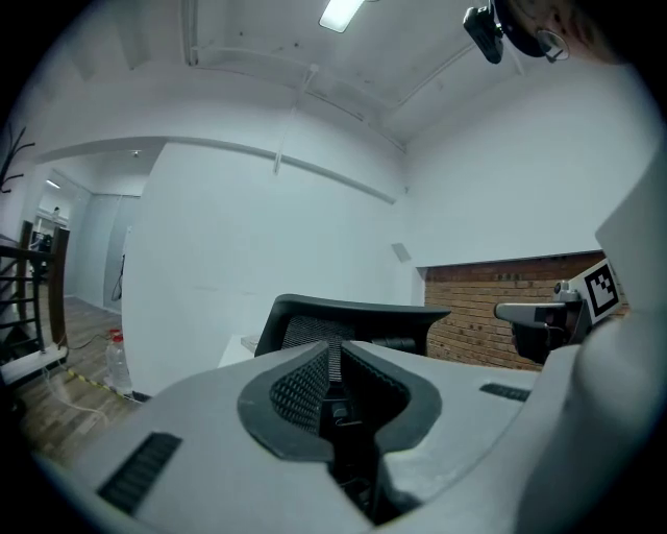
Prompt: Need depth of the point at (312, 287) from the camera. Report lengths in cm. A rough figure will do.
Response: The point at (312, 287) sits about 120 centimetres away.

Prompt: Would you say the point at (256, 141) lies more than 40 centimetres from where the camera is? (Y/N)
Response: Y.

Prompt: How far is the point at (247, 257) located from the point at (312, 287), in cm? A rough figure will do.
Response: It comes to 52 centimetres.

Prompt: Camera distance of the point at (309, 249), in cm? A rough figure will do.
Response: 120 centimetres from the camera.

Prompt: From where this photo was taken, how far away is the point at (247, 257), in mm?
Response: That's 1013 millimetres.

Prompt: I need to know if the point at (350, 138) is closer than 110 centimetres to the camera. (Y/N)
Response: N.

